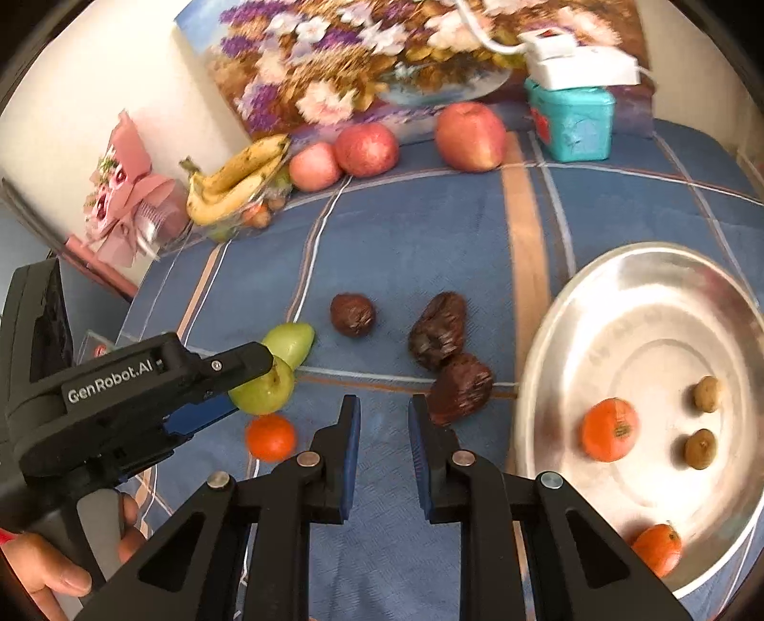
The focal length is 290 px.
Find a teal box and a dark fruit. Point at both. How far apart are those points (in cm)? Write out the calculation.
Teal box: at (574, 119), depth ≈ 17.4 cm
Dark fruit: at (354, 315), depth ≈ 20.9 cm
Difference across the image ≈ 27.0 cm
Depth difference = 20.9 − 17.4 = 3.5 cm
Total distance = √(difference across the image² + depth difference²) = √(27.0² + 3.5²) = 27.2 cm
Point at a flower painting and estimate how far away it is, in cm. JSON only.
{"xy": [343, 78], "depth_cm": 26.5}
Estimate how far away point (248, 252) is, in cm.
35.6
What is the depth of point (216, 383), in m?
0.116
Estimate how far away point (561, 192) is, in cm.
20.3
